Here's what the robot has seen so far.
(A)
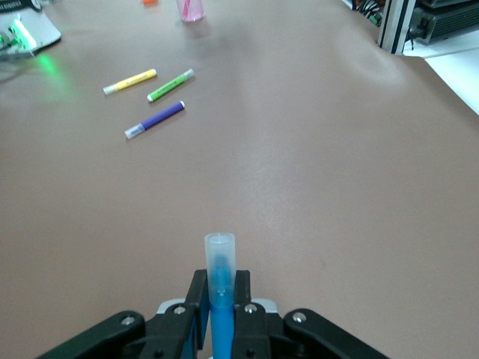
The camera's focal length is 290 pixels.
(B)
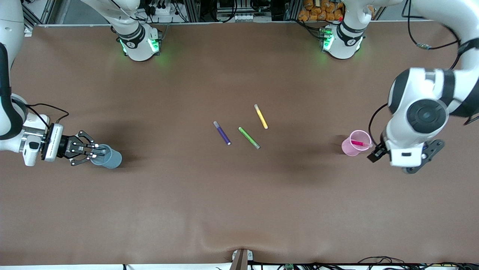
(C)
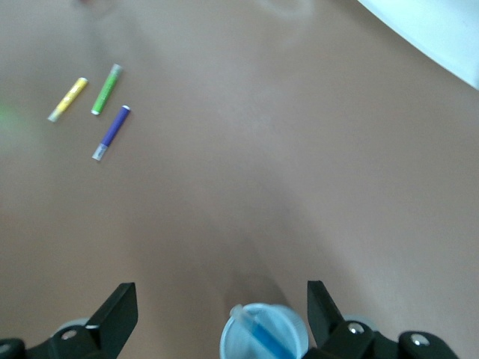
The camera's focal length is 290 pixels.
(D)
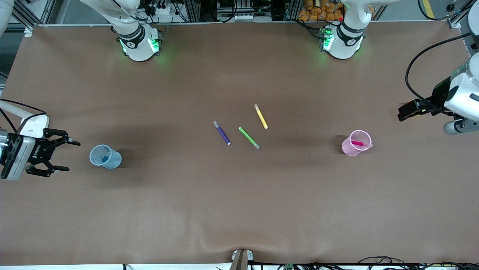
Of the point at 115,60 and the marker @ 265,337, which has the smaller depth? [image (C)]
the marker @ 265,337
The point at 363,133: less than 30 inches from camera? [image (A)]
yep
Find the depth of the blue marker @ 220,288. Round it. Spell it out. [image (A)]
six inches
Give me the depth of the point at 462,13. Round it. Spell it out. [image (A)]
twenty-four inches
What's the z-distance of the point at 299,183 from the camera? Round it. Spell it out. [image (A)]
sixteen inches
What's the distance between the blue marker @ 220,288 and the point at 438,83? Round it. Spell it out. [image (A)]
twenty-three inches
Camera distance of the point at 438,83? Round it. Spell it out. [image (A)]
twenty-one inches
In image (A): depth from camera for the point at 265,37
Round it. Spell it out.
thirty inches
